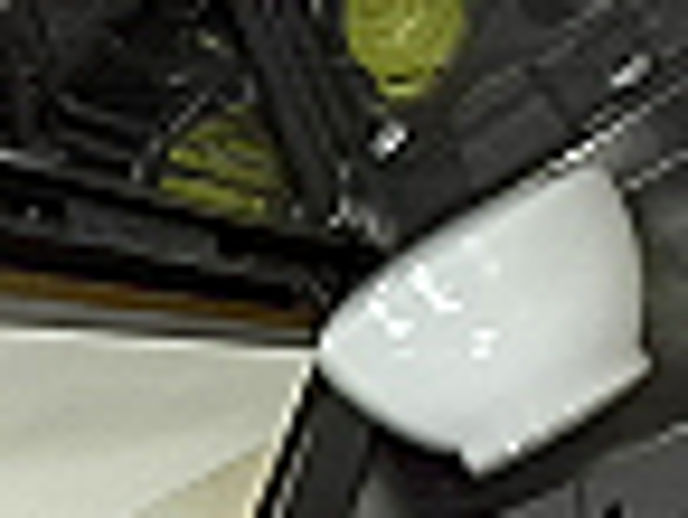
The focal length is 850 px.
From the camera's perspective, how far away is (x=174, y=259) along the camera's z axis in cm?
60.5

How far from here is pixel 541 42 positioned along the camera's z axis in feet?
2.428

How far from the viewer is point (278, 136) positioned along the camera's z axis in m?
0.754

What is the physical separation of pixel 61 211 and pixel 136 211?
0.189 feet

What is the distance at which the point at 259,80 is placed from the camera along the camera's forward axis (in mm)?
775

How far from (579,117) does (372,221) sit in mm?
204

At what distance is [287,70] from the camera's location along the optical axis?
78.2cm

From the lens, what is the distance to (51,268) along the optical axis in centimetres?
54.1

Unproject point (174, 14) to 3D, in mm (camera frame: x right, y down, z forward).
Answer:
(-136, -198, 706)

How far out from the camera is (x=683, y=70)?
1.959 ft

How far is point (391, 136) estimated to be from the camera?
811mm

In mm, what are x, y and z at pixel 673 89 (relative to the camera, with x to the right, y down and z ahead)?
(234, -120, 601)

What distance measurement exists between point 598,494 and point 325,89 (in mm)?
566

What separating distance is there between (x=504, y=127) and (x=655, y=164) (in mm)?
170

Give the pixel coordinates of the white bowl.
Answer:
(494, 315)
